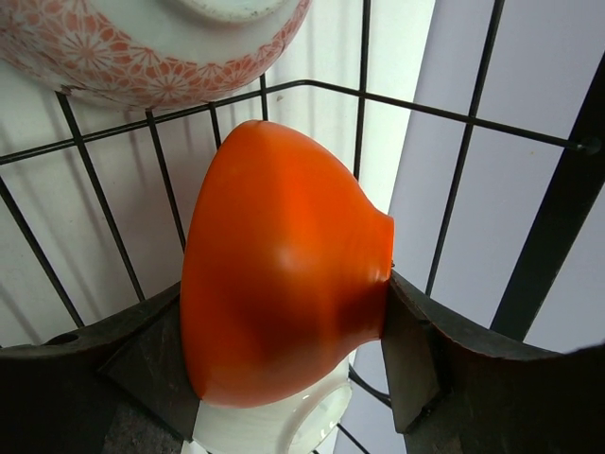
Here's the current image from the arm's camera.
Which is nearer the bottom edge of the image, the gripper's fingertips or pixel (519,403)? pixel (519,403)
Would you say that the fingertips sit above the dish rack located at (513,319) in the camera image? yes
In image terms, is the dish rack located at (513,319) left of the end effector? no
